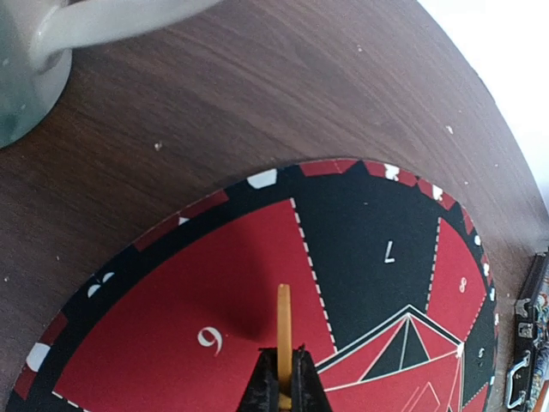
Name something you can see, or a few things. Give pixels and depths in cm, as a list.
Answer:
- yellow disc [283,326]: 8.8 cm

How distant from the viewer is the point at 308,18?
164mm

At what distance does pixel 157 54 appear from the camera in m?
0.114

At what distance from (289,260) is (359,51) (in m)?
0.160

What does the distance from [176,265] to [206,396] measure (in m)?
0.061

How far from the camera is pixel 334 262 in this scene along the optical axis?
0.150 m

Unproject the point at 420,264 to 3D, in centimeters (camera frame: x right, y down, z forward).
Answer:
(9.9, 3.6, 18.9)

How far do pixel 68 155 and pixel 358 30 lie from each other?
212 millimetres

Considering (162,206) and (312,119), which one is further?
(312,119)

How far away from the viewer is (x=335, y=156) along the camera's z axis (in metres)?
0.161

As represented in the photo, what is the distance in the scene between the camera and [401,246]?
0.179 m

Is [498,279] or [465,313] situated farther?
[498,279]

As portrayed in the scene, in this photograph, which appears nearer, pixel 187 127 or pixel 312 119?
pixel 187 127

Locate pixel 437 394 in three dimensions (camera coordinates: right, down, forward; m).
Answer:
(0.137, 0.159, 0.197)

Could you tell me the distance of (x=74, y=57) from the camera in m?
0.094

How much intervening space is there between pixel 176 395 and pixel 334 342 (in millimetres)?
86

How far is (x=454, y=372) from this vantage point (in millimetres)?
212

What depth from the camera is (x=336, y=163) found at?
0.514 feet
